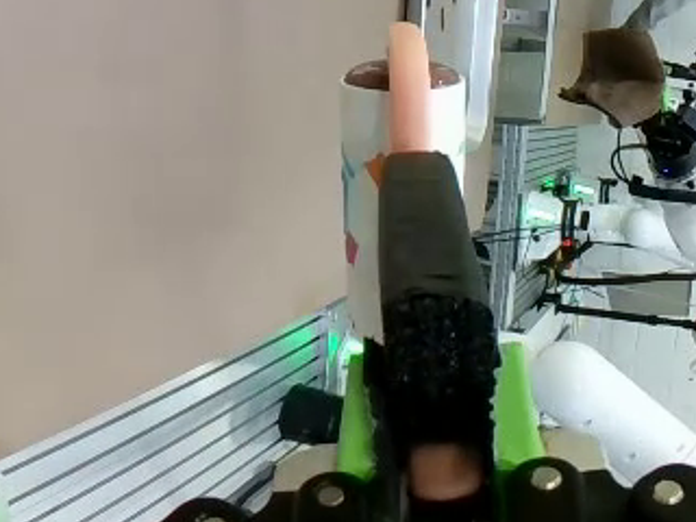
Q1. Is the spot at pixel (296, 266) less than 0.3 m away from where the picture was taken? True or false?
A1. false

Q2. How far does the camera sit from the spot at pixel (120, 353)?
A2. 0.519 m

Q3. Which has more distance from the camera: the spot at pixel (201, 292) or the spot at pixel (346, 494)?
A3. the spot at pixel (201, 292)

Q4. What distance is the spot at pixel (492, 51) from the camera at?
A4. 1.123 m

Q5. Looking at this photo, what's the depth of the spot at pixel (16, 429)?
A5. 0.438 m

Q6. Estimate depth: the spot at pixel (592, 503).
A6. 0.113 m

